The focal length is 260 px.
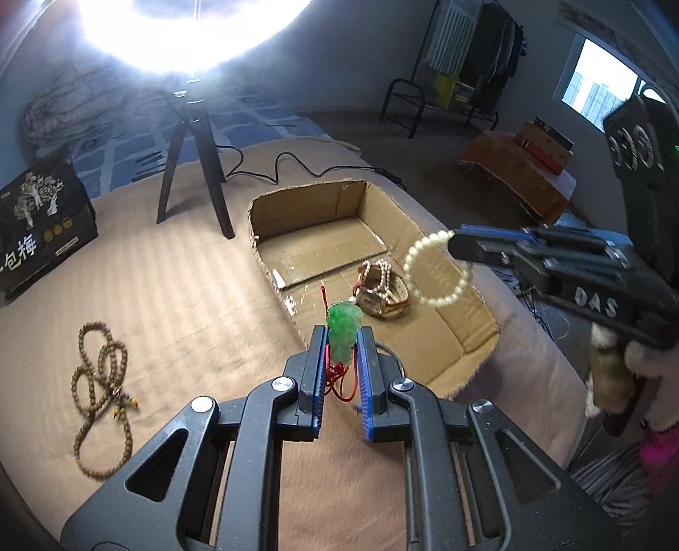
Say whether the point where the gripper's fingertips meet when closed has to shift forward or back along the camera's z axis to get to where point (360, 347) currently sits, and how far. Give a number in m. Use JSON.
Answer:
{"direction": "back", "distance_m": 0.027}

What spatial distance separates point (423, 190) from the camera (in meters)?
1.15

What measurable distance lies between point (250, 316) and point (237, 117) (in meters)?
0.63

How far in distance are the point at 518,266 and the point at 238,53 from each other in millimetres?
1661

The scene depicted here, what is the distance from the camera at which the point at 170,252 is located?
0.28 metres

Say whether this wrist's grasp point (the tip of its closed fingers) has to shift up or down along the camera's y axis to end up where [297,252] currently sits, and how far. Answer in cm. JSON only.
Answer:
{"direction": "up", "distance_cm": 5.2}

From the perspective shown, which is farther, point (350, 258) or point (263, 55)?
point (263, 55)

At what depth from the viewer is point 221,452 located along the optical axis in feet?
0.20

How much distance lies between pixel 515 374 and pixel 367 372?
29.0 centimetres

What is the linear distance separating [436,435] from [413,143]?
1.79 meters

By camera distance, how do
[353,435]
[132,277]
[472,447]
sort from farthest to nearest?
[132,277] → [353,435] → [472,447]

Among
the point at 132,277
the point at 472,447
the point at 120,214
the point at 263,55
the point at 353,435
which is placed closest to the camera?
the point at 472,447

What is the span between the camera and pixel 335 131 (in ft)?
4.66

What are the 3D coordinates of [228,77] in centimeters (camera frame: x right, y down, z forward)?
(-57.4, -97.2, 98.4)

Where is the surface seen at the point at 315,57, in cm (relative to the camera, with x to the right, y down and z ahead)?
(-16.5, -137.5, 129.3)

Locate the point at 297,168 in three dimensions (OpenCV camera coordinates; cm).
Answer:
(-7.7, -17.6, 44.0)

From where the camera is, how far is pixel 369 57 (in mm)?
1464

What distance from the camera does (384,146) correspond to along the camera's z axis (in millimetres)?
1398

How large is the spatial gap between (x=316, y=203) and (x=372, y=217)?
0.08 meters

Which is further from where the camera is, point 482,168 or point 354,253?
point 482,168

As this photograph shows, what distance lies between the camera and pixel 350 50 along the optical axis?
4.445 feet

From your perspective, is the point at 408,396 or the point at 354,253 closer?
the point at 408,396

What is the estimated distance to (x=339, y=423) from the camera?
7.83 inches

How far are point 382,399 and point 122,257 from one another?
349 millimetres

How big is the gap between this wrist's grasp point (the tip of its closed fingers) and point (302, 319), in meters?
0.13

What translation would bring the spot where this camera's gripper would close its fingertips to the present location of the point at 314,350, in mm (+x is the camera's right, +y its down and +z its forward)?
(-10, -2, -33)

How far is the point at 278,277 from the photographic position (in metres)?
0.28
